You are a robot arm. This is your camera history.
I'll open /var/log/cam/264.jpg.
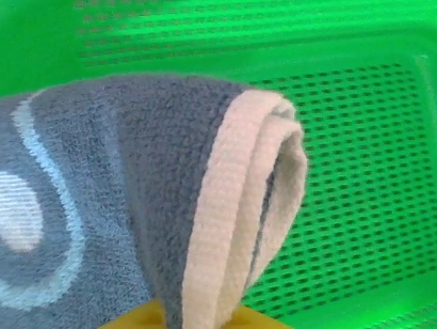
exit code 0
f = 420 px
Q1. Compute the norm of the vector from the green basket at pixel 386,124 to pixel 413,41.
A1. The green basket at pixel 386,124 and pixel 413,41 are 6.6 centimeters apart.

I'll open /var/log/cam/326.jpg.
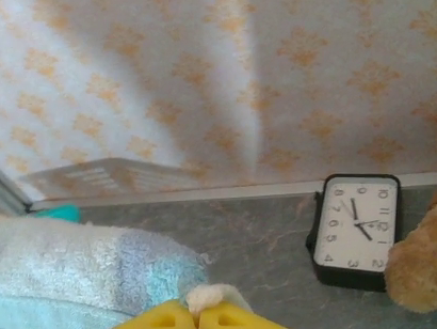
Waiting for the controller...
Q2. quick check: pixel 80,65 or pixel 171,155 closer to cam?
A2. Checking pixel 80,65 against pixel 171,155, the one with less depth is pixel 80,65.

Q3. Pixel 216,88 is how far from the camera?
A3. Pixel 216,88 has a depth from the camera of 55.8 centimeters.

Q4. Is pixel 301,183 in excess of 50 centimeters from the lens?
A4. yes

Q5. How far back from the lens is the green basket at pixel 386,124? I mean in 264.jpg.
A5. The distance from the camera to the green basket at pixel 386,124 comes out to 32.8 centimeters.

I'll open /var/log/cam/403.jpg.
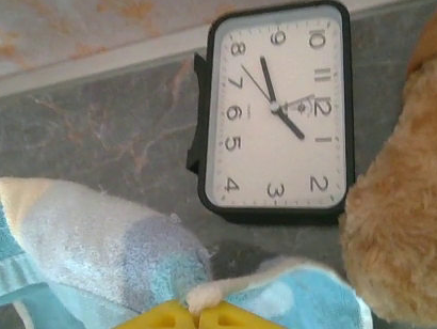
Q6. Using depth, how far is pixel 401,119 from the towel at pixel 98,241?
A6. The estimated distance from the towel at pixel 98,241 to pixel 401,119 is 15.2 centimeters.

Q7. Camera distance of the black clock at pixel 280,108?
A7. From the lens, the black clock at pixel 280,108 is about 27.4 centimeters away.

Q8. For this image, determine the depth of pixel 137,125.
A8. Relative to the camera, pixel 137,125 sits at a depth of 34.6 centimeters.

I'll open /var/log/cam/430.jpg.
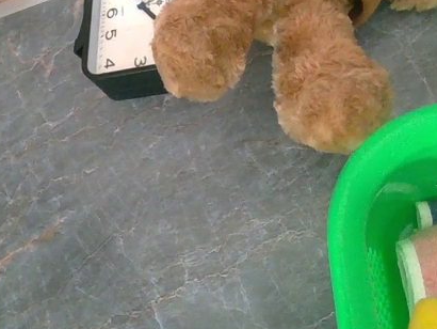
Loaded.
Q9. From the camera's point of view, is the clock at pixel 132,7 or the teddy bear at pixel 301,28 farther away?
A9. Of the teddy bear at pixel 301,28 and the clock at pixel 132,7, the one with the larger depth is the clock.

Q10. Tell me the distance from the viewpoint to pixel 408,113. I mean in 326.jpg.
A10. The camera sees pixel 408,113 at a depth of 53.3 centimeters.

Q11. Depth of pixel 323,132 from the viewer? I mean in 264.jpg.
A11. Pixel 323,132 appears at a camera distance of 31.0 centimeters.

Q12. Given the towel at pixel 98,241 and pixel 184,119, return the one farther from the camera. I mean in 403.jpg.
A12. For the towel at pixel 98,241 versus pixel 184,119, the deeper object is pixel 184,119.

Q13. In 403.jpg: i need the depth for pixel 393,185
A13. Relative to the camera, pixel 393,185 sits at a depth of 17.3 centimeters.

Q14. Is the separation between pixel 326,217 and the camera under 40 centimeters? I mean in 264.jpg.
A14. yes

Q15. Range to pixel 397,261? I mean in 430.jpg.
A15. The distance between the lens and pixel 397,261 is 27.1 centimeters.

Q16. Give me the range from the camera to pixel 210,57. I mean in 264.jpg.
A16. The z-distance from the camera to pixel 210,57 is 27.3 centimeters.

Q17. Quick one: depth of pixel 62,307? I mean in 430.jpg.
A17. Looking through the camera, pixel 62,307 is about 33.7 centimeters away.

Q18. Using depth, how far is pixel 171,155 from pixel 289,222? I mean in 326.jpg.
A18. The distance from pixel 171,155 to pixel 289,222 is 21.7 centimeters.

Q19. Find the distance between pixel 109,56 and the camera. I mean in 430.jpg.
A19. The estimated depth of pixel 109,56 from the camera is 34.8 centimeters.

